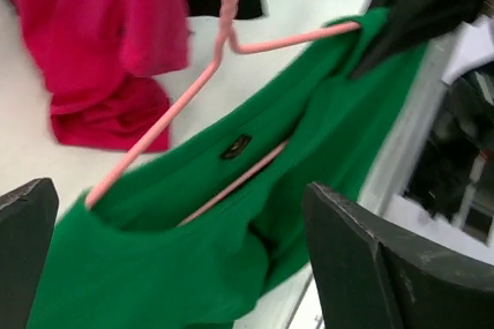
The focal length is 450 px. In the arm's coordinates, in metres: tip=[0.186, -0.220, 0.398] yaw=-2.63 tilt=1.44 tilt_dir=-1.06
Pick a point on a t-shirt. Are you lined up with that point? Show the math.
T-shirt: pixel (144, 307)
Spot straight below the gripper: (174, 308)
Gap right in the image ≈ -0.019 m
Gap up in the image ≈ -0.004 m
Image right, in the arm's axes = (cos(yaw), sin(yaw)) = (cos(-2.63), sin(-2.63)) = (-0.872, -0.490)
Image up, in the arm's axes = (-sin(yaw), cos(yaw)) = (0.490, -0.872)
Move = gap right × image right + gap up × image up = -0.019 × (-0.872, -0.490) + (-0.004) × (0.490, -0.872) = (0.015, 0.013) m
Target = tip + move = (0.186, -0.220) + (0.015, 0.013) = (0.201, -0.207) m
Length of the move = √(0.015² + 0.013²) = 0.01985 m
Lined up (within 0.02 m)? 0.01985 < 0.02, so yes
